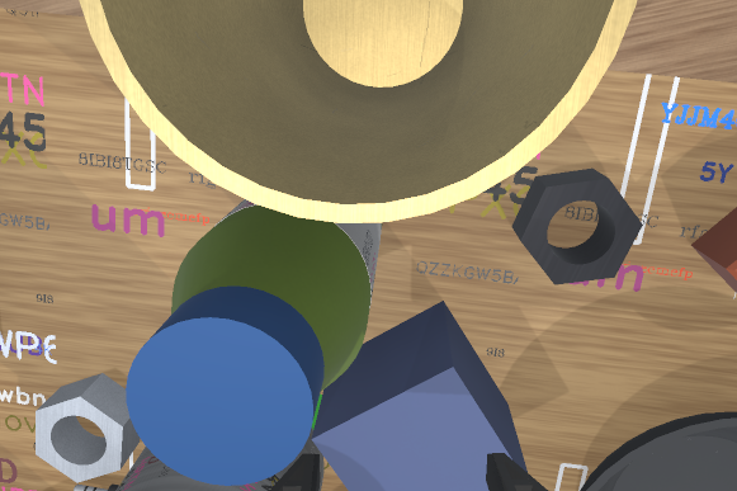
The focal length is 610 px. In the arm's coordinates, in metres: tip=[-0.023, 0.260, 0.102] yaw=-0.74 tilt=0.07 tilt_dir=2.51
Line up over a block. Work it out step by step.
Block: at (416, 426)
Spot straight below the gripper: (403, 397)
Offset right in the image ≈ 0.003 m
Offset up in the image ≈ -0.009 m
Image right, in the arm's axes = (cos(yaw), sin(yaw)) = (cos(-0.74), sin(-0.74)) = (0.738, -0.674)
Image up, in the arm's axes = (-sin(yaw), cos(yaw)) = (0.674, 0.738)
Move = offset right × image right + offset up × image up = 0.003 × (0.738, -0.674) + (-0.009) × (0.674, 0.738) = (-0.004, -0.009) m
Target = tip + move = (-0.023, 0.260) + (-0.004, -0.009) = (-0.027, 0.251) m
Length of the move = √((-0.004)² + (-0.009)²) = 0.010 m
Lined up before the move (within 0.02 m)? 0.010 < 0.02, so yes
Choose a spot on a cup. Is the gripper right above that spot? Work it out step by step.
Cup: at (357, 50)
Spot straight below the gripper: (403, 397)
Offset right in the image ≈ -0.016 m
Offset up in the image ≈ 0.095 m
Image right, in the arm's axes = (cos(yaw), sin(yaw)) = (cos(-0.74), sin(-0.74)) = (0.738, -0.674)
Image up, in the arm's axes = (-sin(yaw), cos(yaw)) = (0.674, 0.738)
Move = offset right × image right + offset up × image up = -0.016 × (0.738, -0.674) + 0.095 × (0.674, 0.738) = (0.052, 0.081) m
Target = tip + move = (-0.023, 0.260) + (0.052, 0.081) = (0.029, 0.341) m
Length of the move = √(0.052² + 0.081²) = 0.096 m
Lined up (within 0.02 m)? 0.096 ≥ 0.02, so no
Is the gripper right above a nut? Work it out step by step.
Nut: at (596, 248)
Spot straight below the gripper: (403, 397)
Offset right in the image ≈ 0.061 m
Offset up in the image ≈ 0.034 m
Image right, in the arm's axes = (cos(yaw), sin(yaw)) = (cos(-0.74), sin(-0.74)) = (0.738, -0.674)
Image up, in the arm's axes = (-sin(yaw), cos(yaw)) = (0.674, 0.738)
Move = offset right × image right + offset up × image up = 0.061 × (0.738, -0.674) + 0.034 × (0.674, 0.738) = (0.068, -0.016) m
Target = tip + move = (-0.023, 0.260) + (0.068, -0.016) = (0.045, 0.244) m
Length of the move = √(0.068² + (-0.016)²) = 0.070 m
Lined up (within 0.02 m)? 0.070 ≥ 0.02, so no
